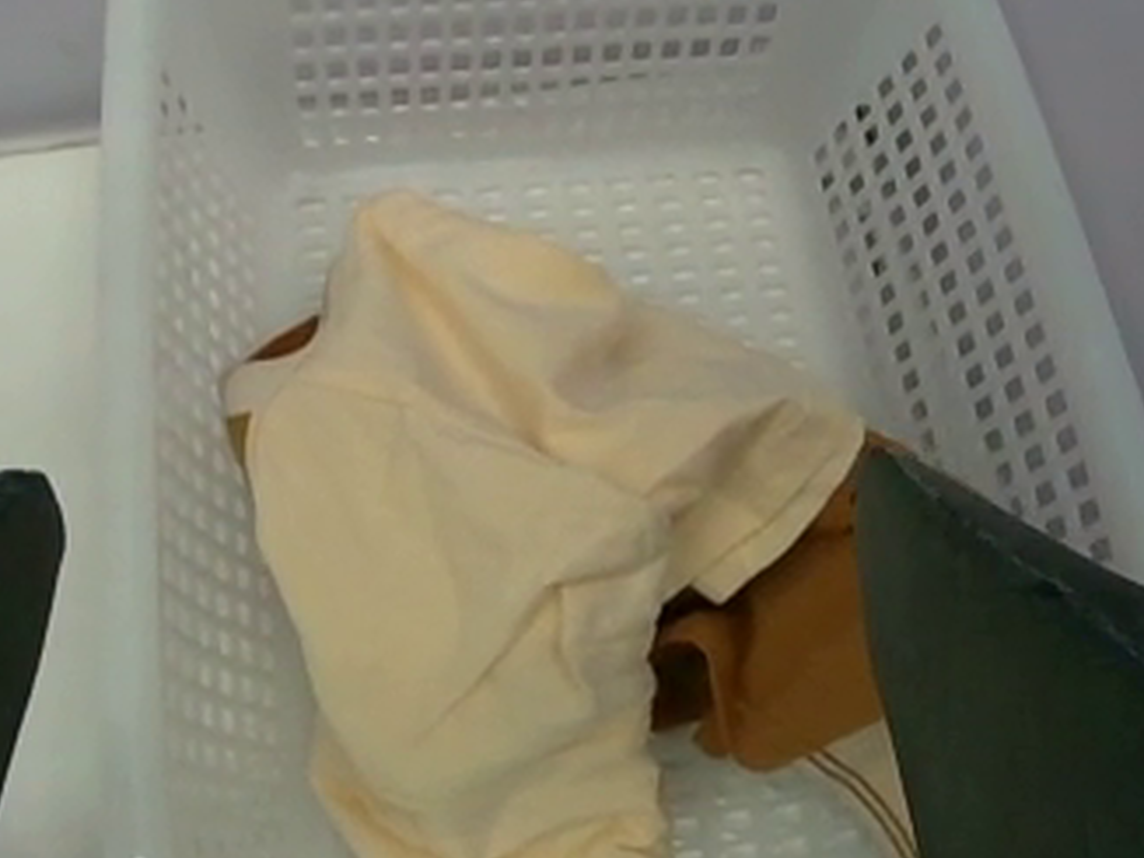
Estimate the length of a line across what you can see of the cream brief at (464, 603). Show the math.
True size: about 17.4 cm
Endpoints: (357, 857), (602, 276)
Size in pixels = sqrt((602 - 357)^2 + (857 - 276)^2) = 631 px
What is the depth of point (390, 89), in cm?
47.1
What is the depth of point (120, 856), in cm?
29.8
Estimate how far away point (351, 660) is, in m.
0.346
